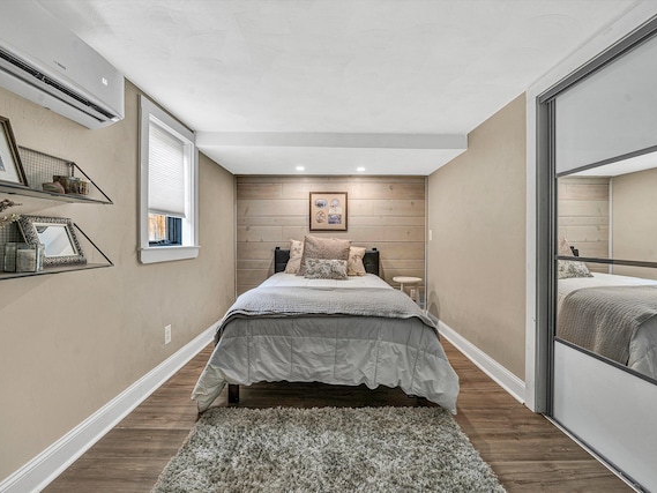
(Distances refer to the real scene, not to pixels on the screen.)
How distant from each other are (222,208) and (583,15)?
3.66 m

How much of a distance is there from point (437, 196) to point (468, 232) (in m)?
1.08

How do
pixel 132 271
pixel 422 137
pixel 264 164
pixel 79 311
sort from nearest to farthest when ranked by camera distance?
pixel 79 311 → pixel 132 271 → pixel 422 137 → pixel 264 164

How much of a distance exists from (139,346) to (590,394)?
2877 mm

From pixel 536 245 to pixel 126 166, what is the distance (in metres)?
2.82

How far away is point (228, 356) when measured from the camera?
2.14 m

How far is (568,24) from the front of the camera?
1545 millimetres

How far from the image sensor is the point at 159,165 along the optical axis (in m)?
2.72

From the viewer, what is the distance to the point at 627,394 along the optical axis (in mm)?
1502

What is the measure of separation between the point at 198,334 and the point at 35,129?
2.26 meters

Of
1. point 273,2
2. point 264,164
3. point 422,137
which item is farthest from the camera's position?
point 264,164

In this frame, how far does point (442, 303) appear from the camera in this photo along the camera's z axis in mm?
3964

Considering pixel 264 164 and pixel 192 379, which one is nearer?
pixel 192 379

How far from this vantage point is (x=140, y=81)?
220 centimetres

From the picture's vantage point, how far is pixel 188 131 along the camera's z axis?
3.03 metres

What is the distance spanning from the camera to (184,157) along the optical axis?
3115 millimetres

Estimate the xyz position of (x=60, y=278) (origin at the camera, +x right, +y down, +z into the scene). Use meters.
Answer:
(-1.39, 0.17, 1.69)

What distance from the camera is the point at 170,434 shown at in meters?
1.93

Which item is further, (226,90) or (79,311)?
(226,90)

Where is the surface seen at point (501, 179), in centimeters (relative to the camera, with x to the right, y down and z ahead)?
(140, -54, 252)

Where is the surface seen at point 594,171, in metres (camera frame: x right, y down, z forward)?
(1.44, -0.41, 1.68)

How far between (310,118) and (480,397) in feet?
8.66

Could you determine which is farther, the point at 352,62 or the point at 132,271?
the point at 132,271
